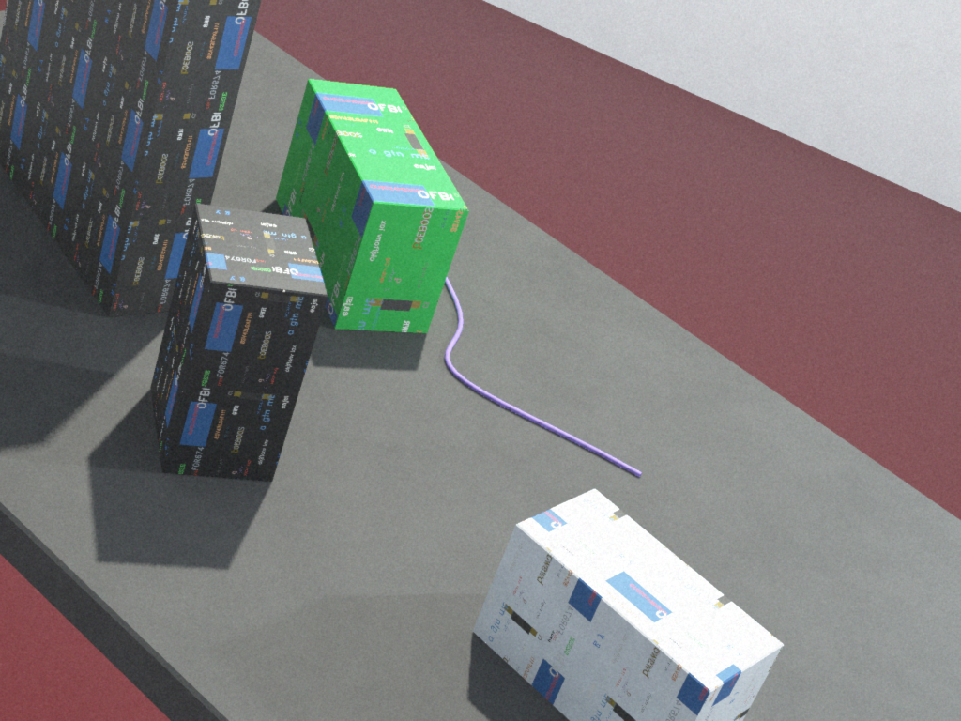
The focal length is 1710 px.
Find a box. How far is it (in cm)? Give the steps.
Position in the image: (619, 622)
Edge pixels: (557, 709), (681, 560)
Apparent size = √((681 - 557)² + (709 - 560)²) = 194 px
Real size ≈ 9.9 cm
Distance from the camera = focal length · real size / apparent size = 1710 · 9.9 / 194 = 87.3 cm
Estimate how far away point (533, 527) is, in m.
0.875
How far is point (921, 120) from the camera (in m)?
3.964
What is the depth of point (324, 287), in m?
0.903
